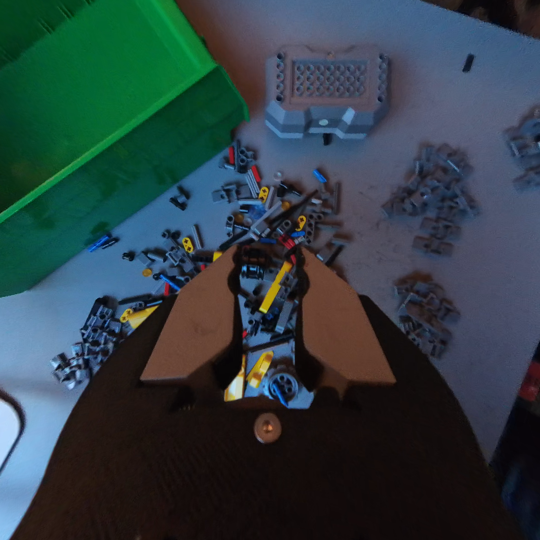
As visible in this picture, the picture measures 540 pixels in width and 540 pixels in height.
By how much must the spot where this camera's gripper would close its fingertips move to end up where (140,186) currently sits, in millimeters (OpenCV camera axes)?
(-108, -54, 36)

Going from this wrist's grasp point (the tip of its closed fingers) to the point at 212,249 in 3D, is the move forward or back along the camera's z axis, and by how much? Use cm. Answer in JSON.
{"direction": "forward", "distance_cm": 7.7}

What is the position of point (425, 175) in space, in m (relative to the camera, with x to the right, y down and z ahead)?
(0.147, -0.089, 0.214)

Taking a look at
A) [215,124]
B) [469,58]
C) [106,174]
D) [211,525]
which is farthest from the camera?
[469,58]

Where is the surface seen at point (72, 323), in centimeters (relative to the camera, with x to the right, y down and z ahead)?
(-20.5, 5.6, 23.5)

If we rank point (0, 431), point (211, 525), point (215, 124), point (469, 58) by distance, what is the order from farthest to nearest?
1. point (0, 431)
2. point (469, 58)
3. point (215, 124)
4. point (211, 525)

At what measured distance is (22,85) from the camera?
0.222 meters

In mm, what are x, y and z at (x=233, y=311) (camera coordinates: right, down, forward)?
(-14, 16, 85)

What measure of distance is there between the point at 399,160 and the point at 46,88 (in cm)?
35.3

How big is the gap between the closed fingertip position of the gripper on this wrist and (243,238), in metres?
0.081

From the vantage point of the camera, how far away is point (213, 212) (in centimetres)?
22.7

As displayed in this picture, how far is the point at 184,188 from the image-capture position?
0.227 meters

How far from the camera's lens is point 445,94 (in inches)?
8.56

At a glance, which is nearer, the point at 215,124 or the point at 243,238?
the point at 215,124

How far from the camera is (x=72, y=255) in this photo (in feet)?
0.739

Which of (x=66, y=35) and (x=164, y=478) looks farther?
(x=66, y=35)

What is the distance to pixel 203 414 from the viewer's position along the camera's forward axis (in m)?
0.052

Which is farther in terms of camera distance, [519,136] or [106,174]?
[519,136]

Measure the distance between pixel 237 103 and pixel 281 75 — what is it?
1.97 inches

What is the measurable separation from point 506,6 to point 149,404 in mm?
1258

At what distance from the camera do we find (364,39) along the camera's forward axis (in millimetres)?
216

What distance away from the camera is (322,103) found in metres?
0.183

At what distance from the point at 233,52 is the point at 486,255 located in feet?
1.042

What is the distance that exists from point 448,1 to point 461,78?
1.107 m

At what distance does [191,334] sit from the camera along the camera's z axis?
0.076 meters

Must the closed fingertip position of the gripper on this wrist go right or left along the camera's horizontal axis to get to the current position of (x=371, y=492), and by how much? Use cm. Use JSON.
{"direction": "right", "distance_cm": 1.9}

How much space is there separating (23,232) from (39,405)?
0.682 feet
